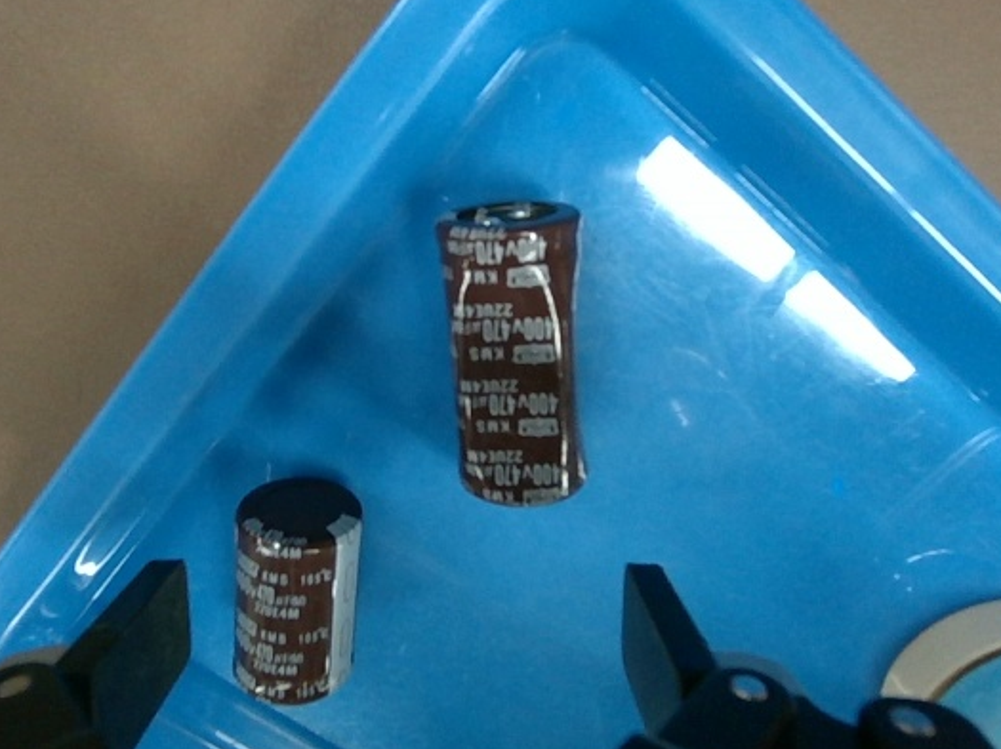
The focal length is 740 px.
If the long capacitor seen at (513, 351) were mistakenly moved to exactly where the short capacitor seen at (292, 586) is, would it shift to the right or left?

left

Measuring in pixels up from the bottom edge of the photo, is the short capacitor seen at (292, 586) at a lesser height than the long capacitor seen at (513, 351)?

yes

